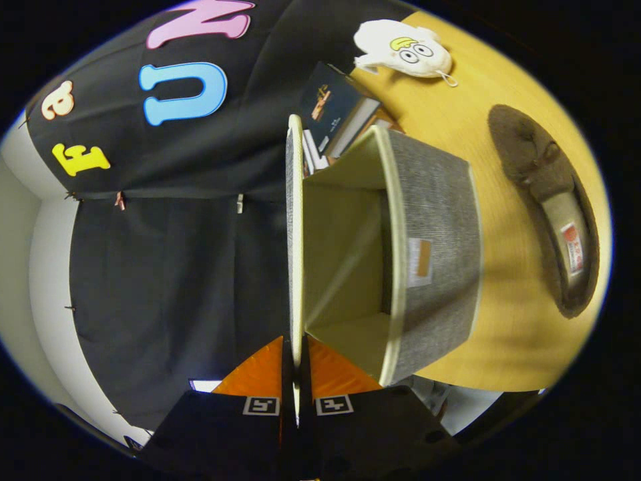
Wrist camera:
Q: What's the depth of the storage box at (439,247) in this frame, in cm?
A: 17.2cm
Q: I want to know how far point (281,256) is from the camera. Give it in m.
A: 1.075m
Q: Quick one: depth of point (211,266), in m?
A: 0.951m
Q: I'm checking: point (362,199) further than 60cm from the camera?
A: no
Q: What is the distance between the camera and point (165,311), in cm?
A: 79.8cm
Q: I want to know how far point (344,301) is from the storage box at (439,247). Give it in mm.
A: 214mm
